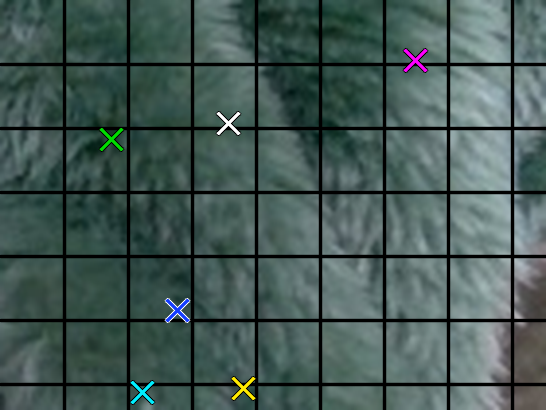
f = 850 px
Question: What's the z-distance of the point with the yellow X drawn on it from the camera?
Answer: 7.2 cm

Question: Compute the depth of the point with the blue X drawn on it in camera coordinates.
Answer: 7.4 cm

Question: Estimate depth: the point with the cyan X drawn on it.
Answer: 7.1 cm

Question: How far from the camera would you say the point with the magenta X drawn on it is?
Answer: 8.0 cm

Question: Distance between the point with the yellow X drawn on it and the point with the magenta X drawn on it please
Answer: 3.3 cm

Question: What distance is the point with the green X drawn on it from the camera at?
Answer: 7.7 cm

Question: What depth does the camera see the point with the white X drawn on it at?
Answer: 7.6 cm

